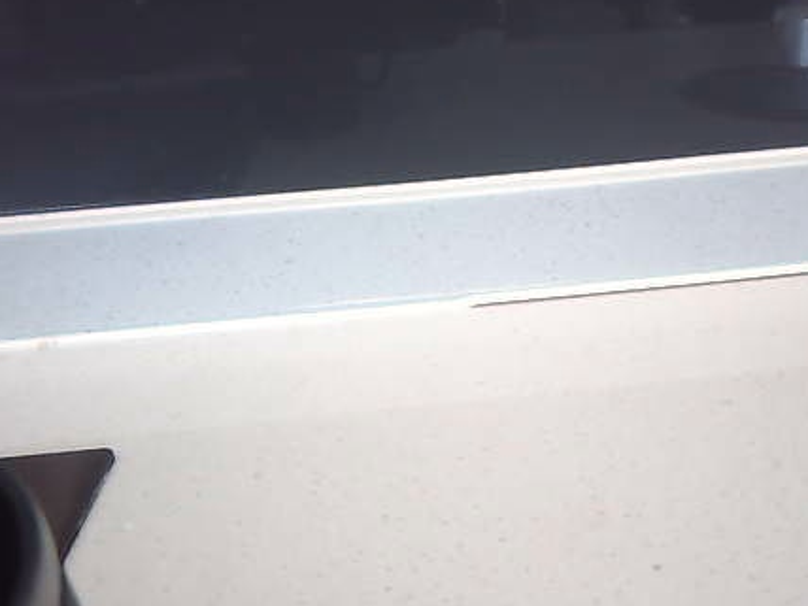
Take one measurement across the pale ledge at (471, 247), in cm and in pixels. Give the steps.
True span ~ 5.2 cm
Opposite edges: (466, 181), (476, 295)
Apparent span = sqrt((476 - 466)**2 + (295 - 181)**2) = 114 px
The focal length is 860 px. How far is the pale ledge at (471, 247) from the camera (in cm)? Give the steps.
Distance = focal length * true span / apparent span = 860 * 5.2 / 114 = 39.2 cm
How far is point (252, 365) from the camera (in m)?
0.37
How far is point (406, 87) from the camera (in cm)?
37.9
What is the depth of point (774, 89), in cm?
39.4
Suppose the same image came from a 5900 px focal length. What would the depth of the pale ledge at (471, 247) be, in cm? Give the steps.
Distance = focal length * true span / apparent span = 5900 * 5.2 / 114 = 269.1 cm
